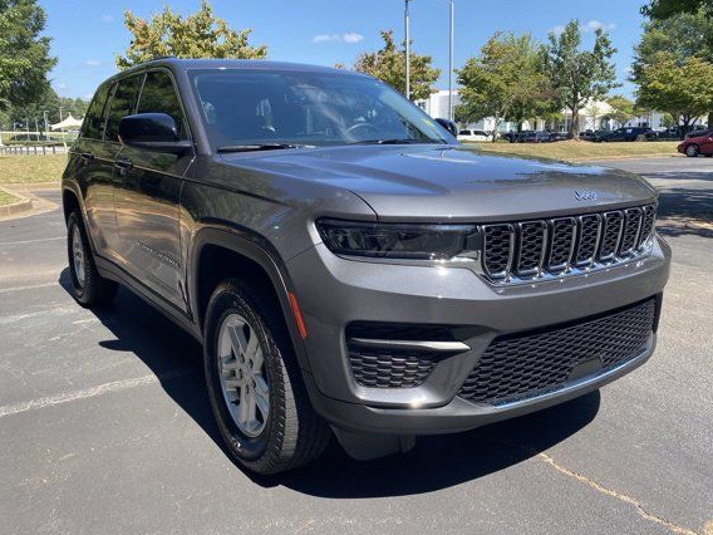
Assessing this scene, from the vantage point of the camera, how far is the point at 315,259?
93.3 inches

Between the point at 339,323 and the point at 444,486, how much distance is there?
107cm

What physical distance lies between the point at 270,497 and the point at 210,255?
1151mm

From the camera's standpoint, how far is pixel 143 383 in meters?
4.13

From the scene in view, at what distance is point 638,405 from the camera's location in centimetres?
369

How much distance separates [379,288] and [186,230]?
1.43 m

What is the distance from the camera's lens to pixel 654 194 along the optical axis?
3.14 metres

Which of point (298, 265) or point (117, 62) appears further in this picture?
point (117, 62)

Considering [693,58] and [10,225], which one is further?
[693,58]

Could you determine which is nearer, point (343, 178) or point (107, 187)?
point (343, 178)

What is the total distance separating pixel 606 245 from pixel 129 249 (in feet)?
9.86

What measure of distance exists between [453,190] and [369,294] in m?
0.53

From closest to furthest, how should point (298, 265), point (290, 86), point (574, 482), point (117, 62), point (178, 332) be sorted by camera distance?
point (298, 265), point (574, 482), point (290, 86), point (178, 332), point (117, 62)

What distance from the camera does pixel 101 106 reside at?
5.31 meters

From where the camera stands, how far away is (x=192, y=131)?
11.3 ft

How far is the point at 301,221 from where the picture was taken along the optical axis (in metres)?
2.46

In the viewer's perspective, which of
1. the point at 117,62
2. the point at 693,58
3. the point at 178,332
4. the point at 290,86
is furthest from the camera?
the point at 693,58

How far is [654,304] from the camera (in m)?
3.12

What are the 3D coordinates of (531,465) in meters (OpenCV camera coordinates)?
(0.82, 0.93, 3.08)

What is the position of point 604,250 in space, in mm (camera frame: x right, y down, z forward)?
(1069, -73, 2801)

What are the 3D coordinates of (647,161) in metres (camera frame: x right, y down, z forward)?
(14.08, -5.14, 31.40)

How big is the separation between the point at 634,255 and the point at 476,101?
160ft

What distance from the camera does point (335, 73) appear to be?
4.42 meters
